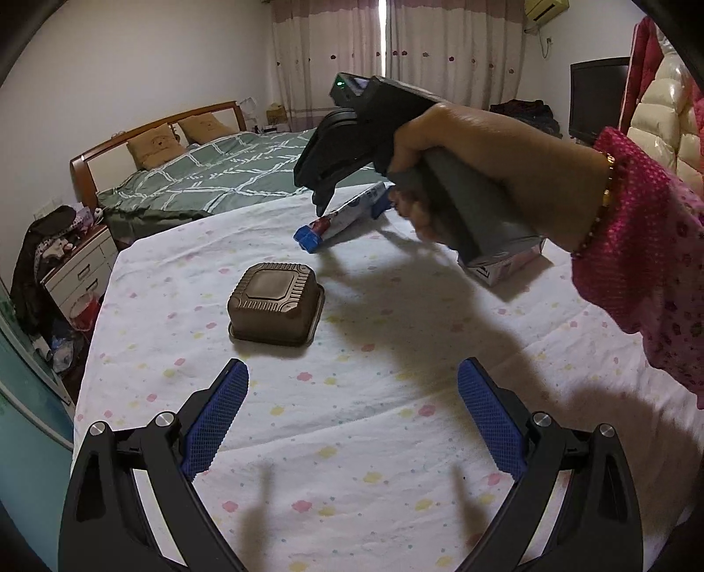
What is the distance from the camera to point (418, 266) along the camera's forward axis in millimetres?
255

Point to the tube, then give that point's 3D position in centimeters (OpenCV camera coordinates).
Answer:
(334, 219), at (-1.6, -7.5, 28.1)

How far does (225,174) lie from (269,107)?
234.2cm

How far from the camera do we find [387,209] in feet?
0.979

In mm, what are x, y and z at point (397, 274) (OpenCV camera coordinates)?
(43, -14, 245)

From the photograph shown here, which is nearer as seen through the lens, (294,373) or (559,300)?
(294,373)

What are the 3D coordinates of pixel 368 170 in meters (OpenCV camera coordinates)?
(0.078, -0.482, 1.017)

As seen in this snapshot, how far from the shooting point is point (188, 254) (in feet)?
0.896

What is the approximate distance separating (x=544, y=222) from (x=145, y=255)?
392mm

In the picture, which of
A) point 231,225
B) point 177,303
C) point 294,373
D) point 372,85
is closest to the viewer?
point 372,85

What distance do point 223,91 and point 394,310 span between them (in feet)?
10.231

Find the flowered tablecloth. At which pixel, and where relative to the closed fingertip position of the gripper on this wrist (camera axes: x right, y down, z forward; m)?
(395, 440), offset (0.026, 0.048, 0.002)

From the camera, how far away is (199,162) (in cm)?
156.5

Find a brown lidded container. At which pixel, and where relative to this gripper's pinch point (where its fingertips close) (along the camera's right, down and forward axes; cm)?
[274,302], offset (-5.1, -2.6, 4.9)

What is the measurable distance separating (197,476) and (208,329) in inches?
4.70

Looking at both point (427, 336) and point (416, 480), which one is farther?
point (427, 336)

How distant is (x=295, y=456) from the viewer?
127 mm

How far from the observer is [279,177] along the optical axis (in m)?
1.081

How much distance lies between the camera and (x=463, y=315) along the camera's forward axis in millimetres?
204

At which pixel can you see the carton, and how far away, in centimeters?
[506,267], 22.3 centimeters

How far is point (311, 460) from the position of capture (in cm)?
12.5
